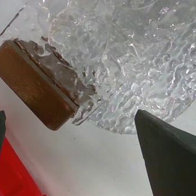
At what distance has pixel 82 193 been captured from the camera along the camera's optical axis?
0.710ft

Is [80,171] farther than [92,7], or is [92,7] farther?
[80,171]

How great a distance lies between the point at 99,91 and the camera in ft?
0.64

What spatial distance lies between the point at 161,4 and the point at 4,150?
0.578 feet

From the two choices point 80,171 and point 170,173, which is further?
point 80,171

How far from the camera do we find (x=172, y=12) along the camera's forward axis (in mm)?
179

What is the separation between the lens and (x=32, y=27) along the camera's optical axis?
0.649 ft

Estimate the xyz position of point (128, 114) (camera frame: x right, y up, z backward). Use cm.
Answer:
(2.5, -1.4, -19.7)

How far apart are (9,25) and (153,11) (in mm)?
130

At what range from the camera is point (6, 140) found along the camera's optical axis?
0.625 ft

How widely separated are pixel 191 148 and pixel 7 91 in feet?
0.58

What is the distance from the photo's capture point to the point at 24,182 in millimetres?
185

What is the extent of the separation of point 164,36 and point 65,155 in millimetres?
137

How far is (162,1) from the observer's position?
179 mm

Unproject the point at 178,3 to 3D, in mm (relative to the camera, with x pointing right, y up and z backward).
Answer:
(63, 74, -178)

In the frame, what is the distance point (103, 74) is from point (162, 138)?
0.10m

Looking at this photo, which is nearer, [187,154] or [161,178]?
[187,154]

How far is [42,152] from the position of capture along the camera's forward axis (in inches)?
8.52

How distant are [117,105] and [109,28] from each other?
0.07 meters

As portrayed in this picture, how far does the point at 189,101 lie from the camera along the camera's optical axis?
0.19 metres

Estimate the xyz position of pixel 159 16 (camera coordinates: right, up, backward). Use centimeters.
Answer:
(4.9, 6.5, -18.1)

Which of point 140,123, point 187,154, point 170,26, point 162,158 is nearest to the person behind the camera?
point 187,154

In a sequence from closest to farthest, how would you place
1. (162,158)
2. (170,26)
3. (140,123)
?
1. (162,158)
2. (140,123)
3. (170,26)
